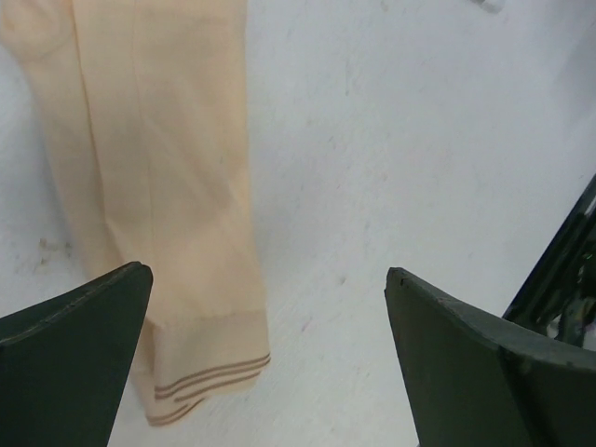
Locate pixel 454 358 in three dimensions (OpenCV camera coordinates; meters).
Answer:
(0.035, 0.031, 0.092)

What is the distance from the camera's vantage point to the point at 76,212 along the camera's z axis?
0.20m

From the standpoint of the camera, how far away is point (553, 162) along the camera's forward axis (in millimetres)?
423

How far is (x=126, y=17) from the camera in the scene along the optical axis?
0.641 feet

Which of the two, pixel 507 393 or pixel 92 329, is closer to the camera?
pixel 507 393

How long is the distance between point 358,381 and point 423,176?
0.17 m

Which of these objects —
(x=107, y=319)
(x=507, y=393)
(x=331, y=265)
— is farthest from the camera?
(x=331, y=265)

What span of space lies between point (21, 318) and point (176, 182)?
0.456 feet

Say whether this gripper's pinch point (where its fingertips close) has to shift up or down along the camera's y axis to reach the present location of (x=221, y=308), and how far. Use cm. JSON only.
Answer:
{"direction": "down", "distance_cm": 3.3}

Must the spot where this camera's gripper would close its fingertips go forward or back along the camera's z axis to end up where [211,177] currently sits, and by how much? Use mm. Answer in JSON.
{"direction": "forward", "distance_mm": 82}

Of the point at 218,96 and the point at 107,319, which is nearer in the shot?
the point at 107,319

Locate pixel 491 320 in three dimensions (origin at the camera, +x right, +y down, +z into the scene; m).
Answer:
(0.045, 0.023, 0.095)

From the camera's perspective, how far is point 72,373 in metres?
0.09

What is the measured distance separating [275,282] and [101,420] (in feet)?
0.53

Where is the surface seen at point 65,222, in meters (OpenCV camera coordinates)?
(-0.116, -0.001, 0.194)

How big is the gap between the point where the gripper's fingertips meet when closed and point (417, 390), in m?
0.06

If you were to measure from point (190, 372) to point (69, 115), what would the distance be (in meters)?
0.15

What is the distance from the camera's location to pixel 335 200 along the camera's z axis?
28.1 centimetres

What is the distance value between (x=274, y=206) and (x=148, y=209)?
0.256 feet

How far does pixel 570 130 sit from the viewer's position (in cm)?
43.0

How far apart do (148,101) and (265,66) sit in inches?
2.88

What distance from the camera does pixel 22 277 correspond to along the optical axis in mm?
188

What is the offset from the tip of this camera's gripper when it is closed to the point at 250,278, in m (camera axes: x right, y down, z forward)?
(-0.018, 0.016, 0.103)

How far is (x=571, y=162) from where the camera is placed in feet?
1.45

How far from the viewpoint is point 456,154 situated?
0.34 metres

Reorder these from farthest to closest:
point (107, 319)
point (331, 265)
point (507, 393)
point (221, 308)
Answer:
point (331, 265) > point (221, 308) > point (107, 319) > point (507, 393)

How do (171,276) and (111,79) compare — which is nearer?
(111,79)
